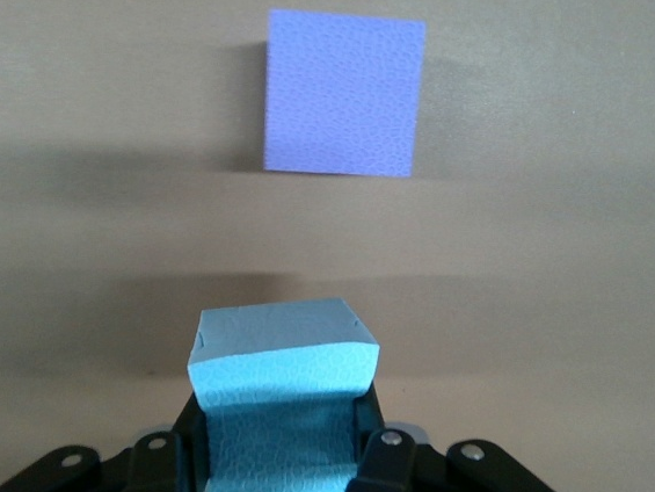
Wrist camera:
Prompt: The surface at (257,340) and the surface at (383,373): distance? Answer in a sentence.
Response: I get 6 inches.

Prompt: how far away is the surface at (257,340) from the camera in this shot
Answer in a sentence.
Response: Its depth is about 6 inches.

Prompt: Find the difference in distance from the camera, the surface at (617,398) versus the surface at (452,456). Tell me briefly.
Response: Approximately 7 inches.

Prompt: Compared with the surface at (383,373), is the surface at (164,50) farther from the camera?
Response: no

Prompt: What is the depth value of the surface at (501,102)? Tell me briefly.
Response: Roughly 9 inches from the viewpoint.

